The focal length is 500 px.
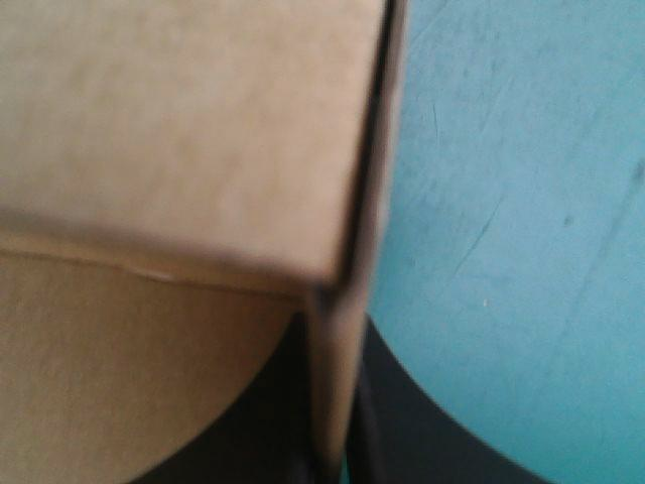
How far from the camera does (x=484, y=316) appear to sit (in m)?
0.221

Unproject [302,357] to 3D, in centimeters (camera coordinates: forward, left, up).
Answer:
(9.6, 0.4, -2.7)

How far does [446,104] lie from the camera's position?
0.207m

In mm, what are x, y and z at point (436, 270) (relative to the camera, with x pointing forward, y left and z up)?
(218, -51, -23)

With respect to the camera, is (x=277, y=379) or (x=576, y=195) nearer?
(x=277, y=379)

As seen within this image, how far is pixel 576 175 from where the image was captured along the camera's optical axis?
21.1 centimetres

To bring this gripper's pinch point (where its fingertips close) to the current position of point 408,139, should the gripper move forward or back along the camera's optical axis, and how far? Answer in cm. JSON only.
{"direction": "forward", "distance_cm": 8.7}

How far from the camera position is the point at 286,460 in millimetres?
64

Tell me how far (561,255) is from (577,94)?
0.222 ft

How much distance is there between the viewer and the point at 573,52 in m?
0.203

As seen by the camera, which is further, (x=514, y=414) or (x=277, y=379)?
(x=514, y=414)

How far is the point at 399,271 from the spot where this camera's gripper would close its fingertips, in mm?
102

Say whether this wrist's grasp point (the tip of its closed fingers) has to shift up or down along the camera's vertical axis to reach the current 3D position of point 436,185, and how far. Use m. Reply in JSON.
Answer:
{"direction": "up", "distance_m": 0.046}

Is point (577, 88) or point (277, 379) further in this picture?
point (577, 88)

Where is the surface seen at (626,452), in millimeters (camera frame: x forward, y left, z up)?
(230, -140, -107)

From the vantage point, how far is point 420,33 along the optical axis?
20.3 cm

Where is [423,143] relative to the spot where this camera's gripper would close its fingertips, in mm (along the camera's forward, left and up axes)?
(87, -42, 64)

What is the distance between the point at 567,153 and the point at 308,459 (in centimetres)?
18.8

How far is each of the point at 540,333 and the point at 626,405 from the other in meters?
0.053

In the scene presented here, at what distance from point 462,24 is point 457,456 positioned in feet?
0.587

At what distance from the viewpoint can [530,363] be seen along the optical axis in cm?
22.4

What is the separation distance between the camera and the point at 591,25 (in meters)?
0.201

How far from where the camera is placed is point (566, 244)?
0.707ft

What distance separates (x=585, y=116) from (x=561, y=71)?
0.021 m
